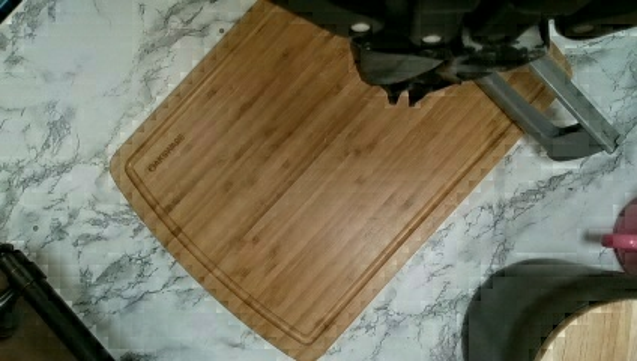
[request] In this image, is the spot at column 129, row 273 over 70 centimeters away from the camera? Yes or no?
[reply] No
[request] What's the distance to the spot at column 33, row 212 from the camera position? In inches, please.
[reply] 19.2 inches
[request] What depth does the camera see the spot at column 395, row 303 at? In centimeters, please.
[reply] 47.0 centimeters
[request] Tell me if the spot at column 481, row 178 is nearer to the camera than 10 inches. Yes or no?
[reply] No
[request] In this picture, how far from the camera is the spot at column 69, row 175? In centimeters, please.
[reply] 48.7 centimeters
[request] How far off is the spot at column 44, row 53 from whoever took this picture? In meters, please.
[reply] 0.499 meters
